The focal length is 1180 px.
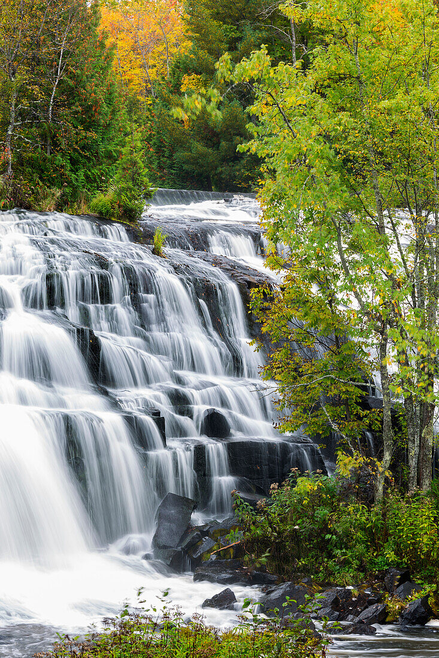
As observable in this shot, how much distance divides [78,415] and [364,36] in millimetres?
7366

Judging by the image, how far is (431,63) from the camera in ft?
57.2

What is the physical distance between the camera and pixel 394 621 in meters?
13.2

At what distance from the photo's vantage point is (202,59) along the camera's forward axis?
72687 millimetres

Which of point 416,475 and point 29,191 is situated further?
point 29,191

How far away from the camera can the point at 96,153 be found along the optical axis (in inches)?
1640

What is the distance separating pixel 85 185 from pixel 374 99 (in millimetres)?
23388

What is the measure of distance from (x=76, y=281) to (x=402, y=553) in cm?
1337

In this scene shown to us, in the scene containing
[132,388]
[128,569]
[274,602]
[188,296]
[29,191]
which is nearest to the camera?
[274,602]

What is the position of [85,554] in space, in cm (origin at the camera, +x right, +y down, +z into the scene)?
(-187, 315, 1648)

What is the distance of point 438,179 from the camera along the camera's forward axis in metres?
18.1

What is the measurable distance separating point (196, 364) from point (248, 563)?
1139 centimetres

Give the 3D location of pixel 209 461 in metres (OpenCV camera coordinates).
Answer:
(-0.17, 2.31, 20.58)

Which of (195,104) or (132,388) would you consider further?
(132,388)

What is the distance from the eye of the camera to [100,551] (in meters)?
16.9

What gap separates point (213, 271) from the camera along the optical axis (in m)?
32.3

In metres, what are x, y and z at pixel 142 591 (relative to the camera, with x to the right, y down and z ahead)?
(-0.96, 3.26, 14.64)

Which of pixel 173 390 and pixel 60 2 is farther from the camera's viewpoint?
pixel 60 2

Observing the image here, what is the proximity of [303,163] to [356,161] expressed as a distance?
14.2 ft

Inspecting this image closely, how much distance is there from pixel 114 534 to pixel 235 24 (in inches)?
2430

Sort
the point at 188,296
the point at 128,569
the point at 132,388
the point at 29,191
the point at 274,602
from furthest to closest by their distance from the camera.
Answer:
the point at 29,191 > the point at 188,296 > the point at 132,388 > the point at 128,569 > the point at 274,602

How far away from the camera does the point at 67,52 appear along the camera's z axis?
40.7 meters

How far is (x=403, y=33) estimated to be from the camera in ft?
57.4
